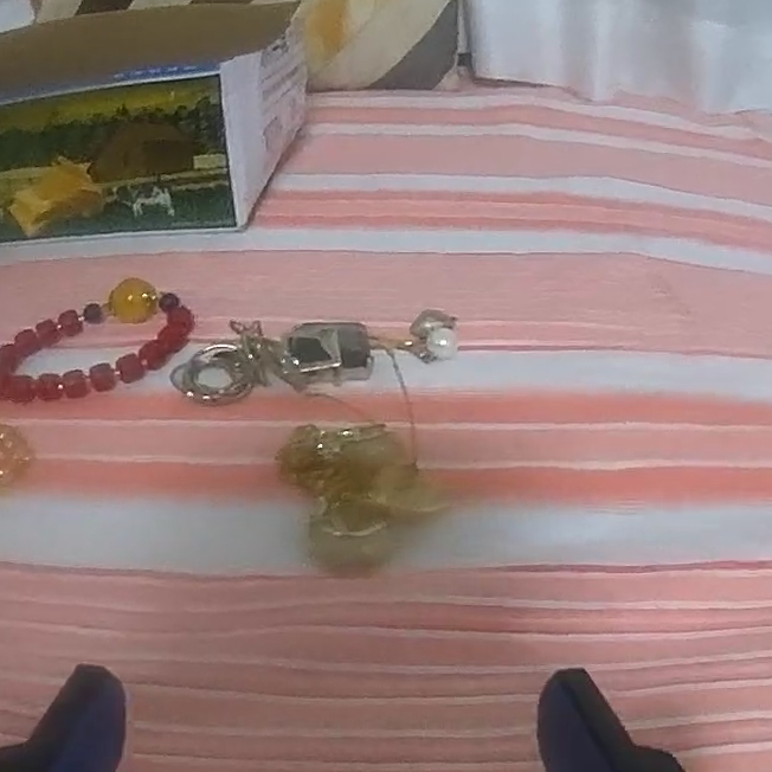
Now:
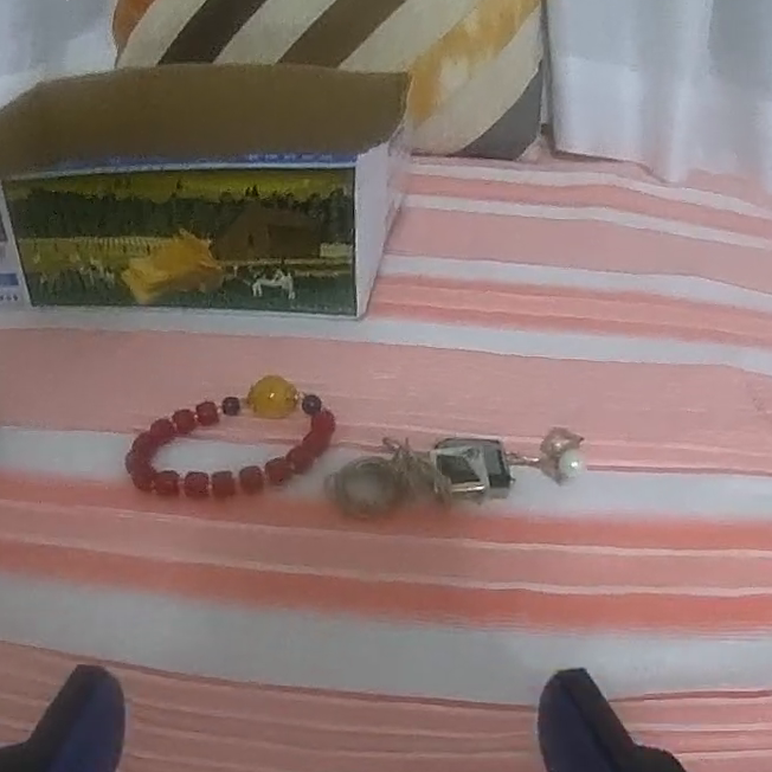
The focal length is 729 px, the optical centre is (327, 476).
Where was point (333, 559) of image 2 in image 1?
[174, 445]
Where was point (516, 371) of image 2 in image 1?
[397, 266]
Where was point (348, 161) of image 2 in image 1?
[212, 69]
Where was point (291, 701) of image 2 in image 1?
[110, 581]
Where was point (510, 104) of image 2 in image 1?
[423, 33]
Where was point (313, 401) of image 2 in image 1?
[170, 299]
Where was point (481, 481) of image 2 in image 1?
[333, 359]
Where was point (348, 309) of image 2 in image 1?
[228, 220]
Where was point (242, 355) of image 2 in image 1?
[119, 271]
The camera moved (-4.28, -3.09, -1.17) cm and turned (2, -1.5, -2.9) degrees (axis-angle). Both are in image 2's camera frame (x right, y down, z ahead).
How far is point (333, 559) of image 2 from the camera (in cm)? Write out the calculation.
In image 1: (174, 445)
Lens distortion: small
Corrected for the turn = (174, 445) rotated by (-2, 1.5, 2.9) degrees = (195, 463)
Shift in x = 195 - 333 = -138 px
Pixels from centre = 195 - 327 = -132 px
Depth = (focal length · move right - pixels from centre · move ahead) / shift = (729 · (-4.28) - (-132) · (-1.17)) / (-138) = (-3120.12 - 154.44) / (-138) = -3274.56 / (-138) = 23.7 cm
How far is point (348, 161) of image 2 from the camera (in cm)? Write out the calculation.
In image 1: (212, 69)
Lens distortion: too large to triangulate
Depth by eye ≈ 29.6 cm
